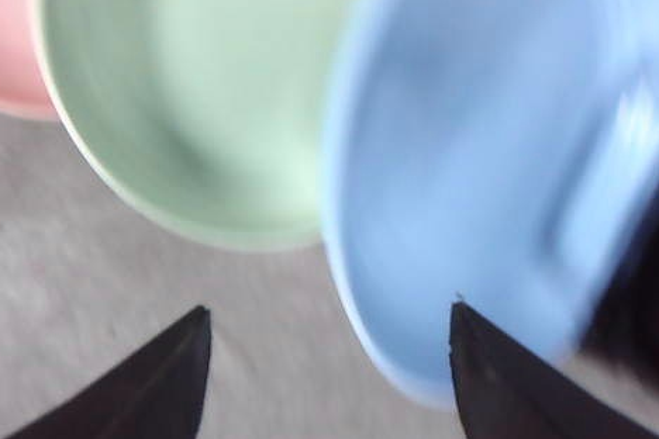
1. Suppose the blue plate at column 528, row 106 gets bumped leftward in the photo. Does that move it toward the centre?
Yes.
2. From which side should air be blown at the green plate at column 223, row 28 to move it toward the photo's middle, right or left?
Left.
